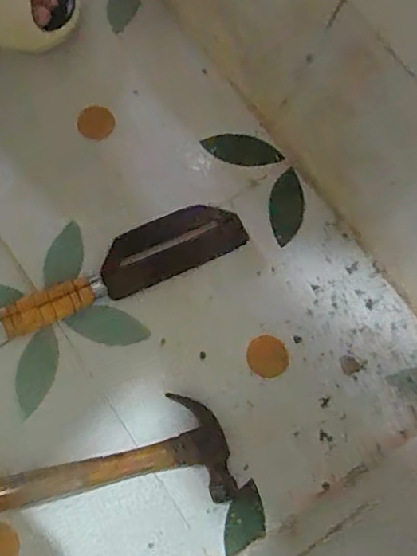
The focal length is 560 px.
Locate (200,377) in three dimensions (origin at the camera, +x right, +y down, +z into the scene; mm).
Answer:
(-10, 95, 535)

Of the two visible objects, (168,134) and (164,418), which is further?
(168,134)

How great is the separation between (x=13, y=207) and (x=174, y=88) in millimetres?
218

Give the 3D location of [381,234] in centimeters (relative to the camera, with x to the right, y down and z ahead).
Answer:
(15.7, -4.0, 55.7)

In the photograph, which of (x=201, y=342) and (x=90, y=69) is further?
(x=90, y=69)

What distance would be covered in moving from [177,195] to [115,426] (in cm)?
24.3

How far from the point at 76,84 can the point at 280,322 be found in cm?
33.4

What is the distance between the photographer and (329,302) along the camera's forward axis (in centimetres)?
58.2

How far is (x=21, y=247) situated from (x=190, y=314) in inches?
7.16

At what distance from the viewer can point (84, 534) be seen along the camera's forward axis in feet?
1.602

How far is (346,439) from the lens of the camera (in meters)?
0.540

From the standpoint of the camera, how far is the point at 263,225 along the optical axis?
1.961 ft

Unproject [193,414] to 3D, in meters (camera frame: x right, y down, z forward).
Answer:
(-0.016, 0.126, 0.521)

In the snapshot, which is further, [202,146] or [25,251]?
[202,146]

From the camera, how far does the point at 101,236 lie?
1.817 feet

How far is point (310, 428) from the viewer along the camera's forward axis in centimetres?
54.3

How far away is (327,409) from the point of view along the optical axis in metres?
0.549

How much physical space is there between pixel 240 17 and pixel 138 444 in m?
0.412

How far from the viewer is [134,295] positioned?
1.795 ft

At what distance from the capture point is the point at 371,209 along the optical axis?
552mm

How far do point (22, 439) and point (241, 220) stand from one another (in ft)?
1.005
